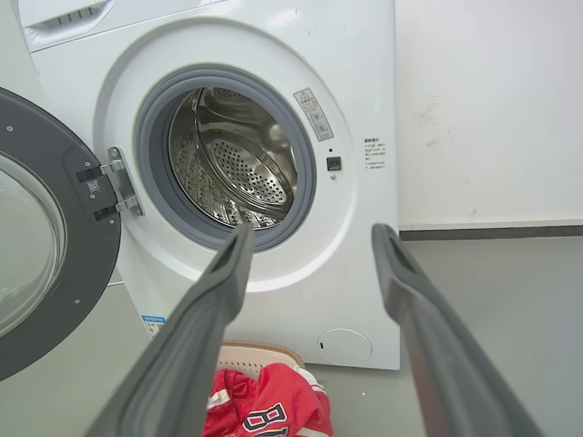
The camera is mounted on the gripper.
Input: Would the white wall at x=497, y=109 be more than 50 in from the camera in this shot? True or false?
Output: false
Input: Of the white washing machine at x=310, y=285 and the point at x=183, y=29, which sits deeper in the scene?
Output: the white washing machine at x=310, y=285
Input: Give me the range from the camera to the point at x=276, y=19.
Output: about 15.5 in
